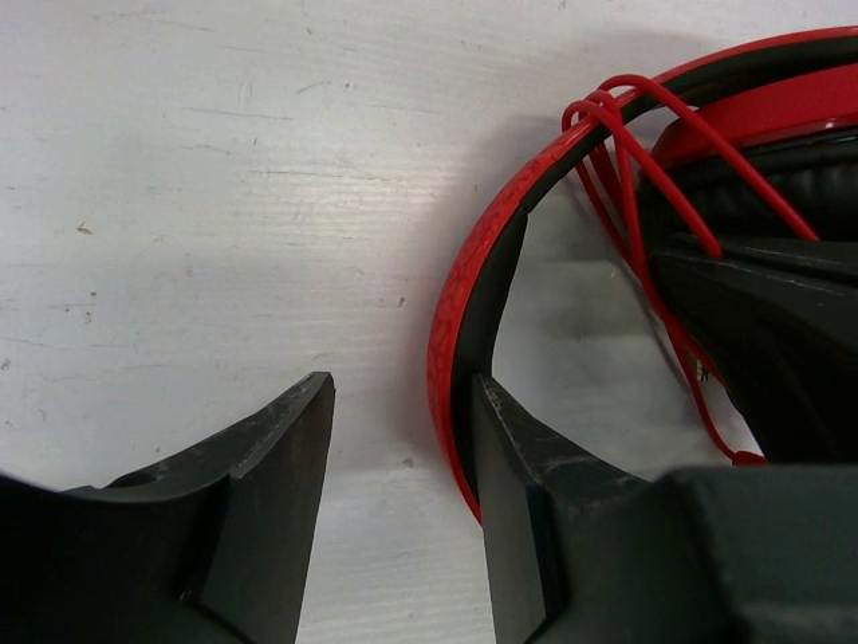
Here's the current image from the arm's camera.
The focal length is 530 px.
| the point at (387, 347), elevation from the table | 0.0 centimetres |
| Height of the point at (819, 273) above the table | 8.8 centimetres |
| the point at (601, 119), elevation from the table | 4.3 centimetres |
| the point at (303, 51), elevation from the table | 0.0 centimetres |
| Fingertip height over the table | 2.7 centimetres |
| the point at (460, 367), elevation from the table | 3.3 centimetres |
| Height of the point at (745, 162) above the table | 6.5 centimetres |
